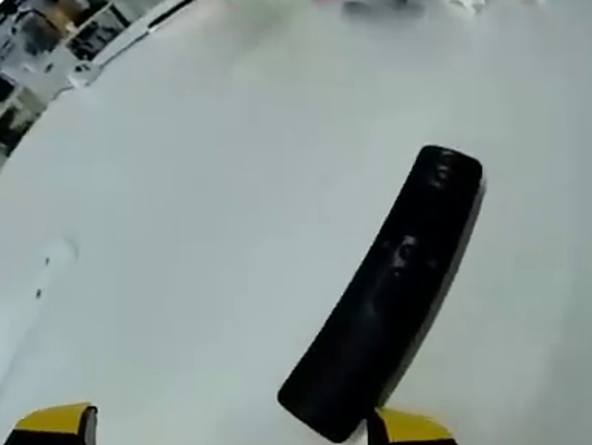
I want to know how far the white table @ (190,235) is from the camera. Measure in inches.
Roughly 8.4 inches

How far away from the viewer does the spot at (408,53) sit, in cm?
Roughly 23.7 centimeters

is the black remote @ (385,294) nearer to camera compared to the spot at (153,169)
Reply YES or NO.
YES

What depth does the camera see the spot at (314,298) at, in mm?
Roughly 164 millimeters

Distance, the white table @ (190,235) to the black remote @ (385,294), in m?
Roughly 0.134 meters

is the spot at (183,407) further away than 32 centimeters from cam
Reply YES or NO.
NO

